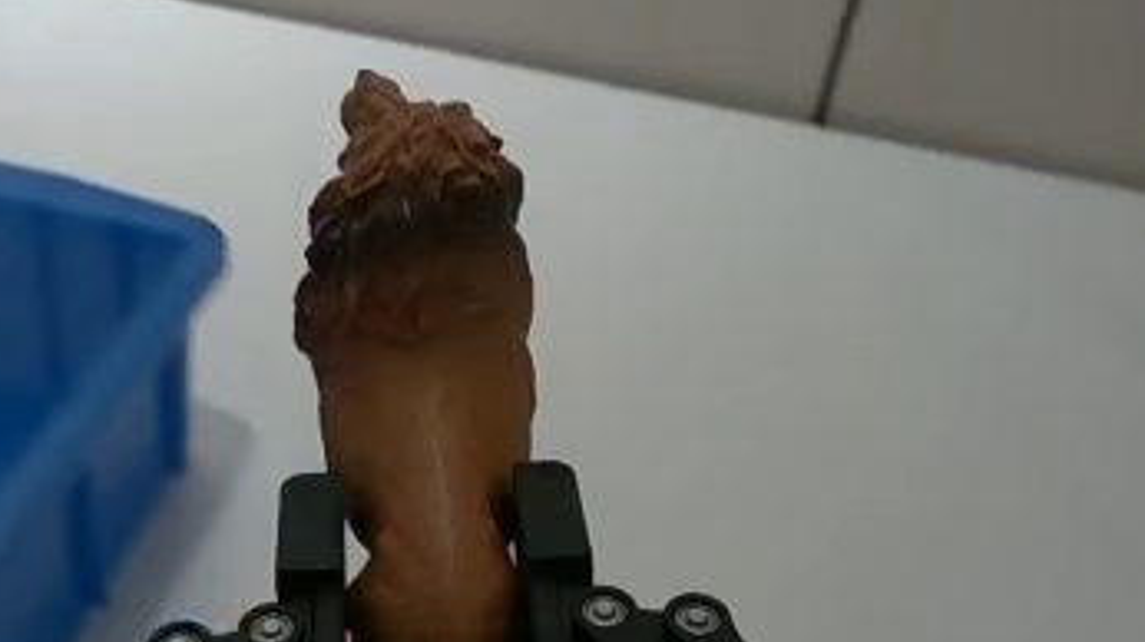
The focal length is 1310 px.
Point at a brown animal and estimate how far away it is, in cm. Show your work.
Position in the image: (415, 289)
Opposite edges: (322, 427), (530, 420)
Size in pixels = √((530 − 322)² + (427 − 420)²) = 208 px
Physical size ≈ 2.7 cm
Depth = focal length × physical size / size in pixels = 1310 × 2.7 / 208 = 17.0 cm
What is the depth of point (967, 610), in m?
0.340
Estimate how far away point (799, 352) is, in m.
0.424
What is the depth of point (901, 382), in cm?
41.4
